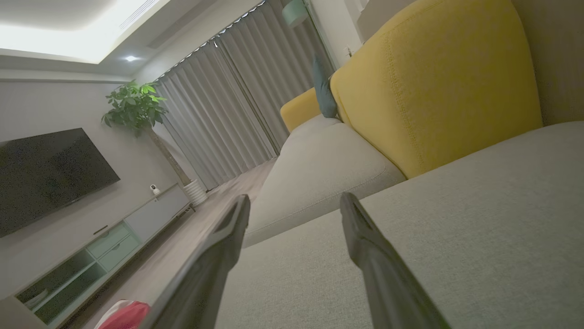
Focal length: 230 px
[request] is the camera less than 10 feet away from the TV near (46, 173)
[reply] yes
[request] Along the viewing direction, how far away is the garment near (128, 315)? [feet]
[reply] 1.3 feet
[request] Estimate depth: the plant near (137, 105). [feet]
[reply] 10.0 feet
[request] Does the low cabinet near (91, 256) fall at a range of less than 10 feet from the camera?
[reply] yes
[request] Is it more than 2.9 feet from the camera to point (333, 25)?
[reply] yes
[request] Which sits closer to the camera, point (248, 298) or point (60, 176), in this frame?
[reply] point (248, 298)
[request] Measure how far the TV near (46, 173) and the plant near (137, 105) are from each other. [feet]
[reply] 4.7 feet
